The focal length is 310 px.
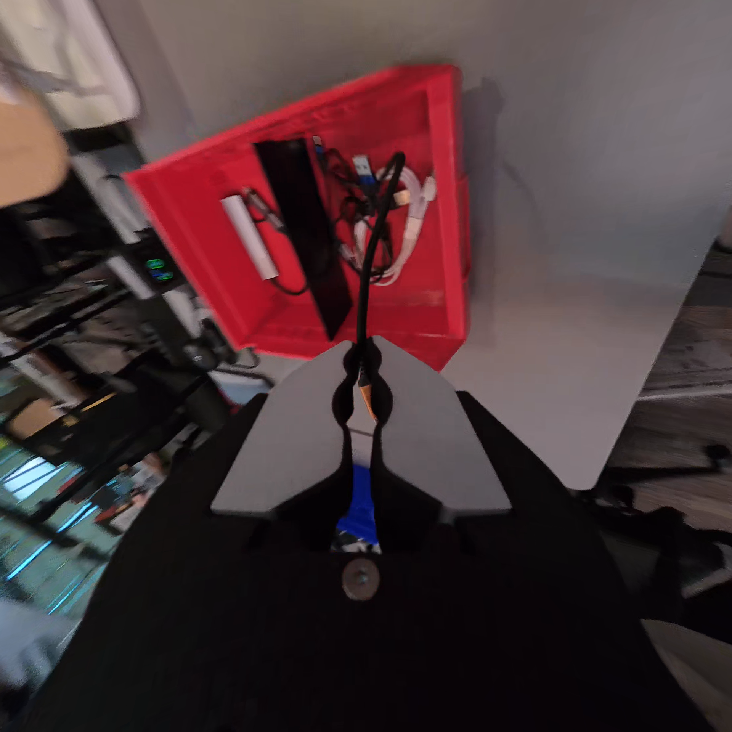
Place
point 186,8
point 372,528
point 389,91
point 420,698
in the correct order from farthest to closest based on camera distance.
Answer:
point 372,528
point 186,8
point 389,91
point 420,698

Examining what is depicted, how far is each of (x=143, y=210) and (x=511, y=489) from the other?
61.1 cm

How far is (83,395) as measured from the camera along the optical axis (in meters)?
1.830

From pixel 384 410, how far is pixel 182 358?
7.806ft

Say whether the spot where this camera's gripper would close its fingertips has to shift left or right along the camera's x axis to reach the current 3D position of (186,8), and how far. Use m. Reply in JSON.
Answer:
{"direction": "left", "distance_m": 0.155}

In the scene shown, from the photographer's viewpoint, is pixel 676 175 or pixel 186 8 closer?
pixel 676 175

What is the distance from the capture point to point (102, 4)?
29.7 cm

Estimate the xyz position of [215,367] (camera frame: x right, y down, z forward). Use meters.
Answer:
(-0.332, 0.004, 0.677)

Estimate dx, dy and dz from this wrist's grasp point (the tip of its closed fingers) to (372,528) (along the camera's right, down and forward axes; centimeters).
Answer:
(1.8, 43.5, 66.1)

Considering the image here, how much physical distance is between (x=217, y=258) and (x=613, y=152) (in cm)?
38.7

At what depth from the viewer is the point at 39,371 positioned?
181.7cm

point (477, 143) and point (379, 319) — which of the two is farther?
point (379, 319)

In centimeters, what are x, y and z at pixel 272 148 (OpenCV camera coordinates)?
(-7.9, -18.3, 25.8)

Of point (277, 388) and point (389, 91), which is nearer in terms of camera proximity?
point (277, 388)

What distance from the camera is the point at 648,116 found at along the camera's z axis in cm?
19.6

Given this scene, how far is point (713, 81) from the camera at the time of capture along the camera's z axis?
17.6cm

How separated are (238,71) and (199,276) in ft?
0.653

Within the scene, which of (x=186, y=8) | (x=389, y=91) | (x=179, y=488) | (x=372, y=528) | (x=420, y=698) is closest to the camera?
(x=420, y=698)

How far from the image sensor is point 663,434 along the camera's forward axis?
1.075 meters

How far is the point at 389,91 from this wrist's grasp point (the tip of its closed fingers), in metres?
0.164

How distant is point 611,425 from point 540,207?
267 millimetres

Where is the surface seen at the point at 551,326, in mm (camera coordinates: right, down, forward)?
(189, -40, 312)

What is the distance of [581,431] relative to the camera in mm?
383

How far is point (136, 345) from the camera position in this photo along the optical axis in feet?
8.438

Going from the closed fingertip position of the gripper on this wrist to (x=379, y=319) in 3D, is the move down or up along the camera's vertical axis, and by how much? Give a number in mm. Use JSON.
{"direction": "up", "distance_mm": 45}

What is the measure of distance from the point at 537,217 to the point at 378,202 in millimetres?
142

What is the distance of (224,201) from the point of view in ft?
1.196
